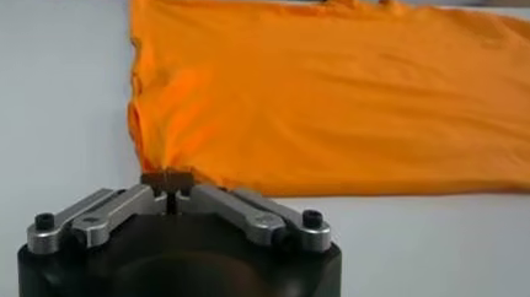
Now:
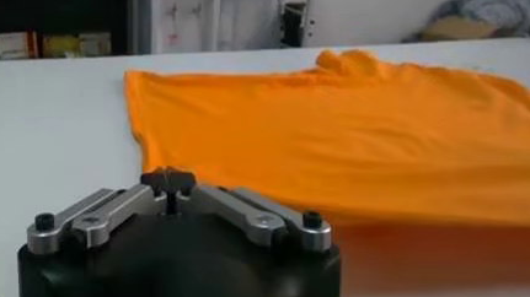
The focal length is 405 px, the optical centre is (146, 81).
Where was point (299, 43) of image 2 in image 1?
hidden
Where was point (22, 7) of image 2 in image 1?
out of view
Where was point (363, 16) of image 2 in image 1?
out of view
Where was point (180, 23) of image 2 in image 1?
out of view
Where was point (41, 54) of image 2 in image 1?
out of view
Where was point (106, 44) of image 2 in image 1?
out of view
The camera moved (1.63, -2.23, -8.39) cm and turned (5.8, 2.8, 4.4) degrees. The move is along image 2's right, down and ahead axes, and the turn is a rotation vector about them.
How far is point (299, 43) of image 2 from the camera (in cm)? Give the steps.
Match in image 1: hidden, so can't triangulate
Estimated depth ≈ 192.3 cm
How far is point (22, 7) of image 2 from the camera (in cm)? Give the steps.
Match in image 1: out of view, so can't triangulate
Estimated depth ≈ 189.0 cm
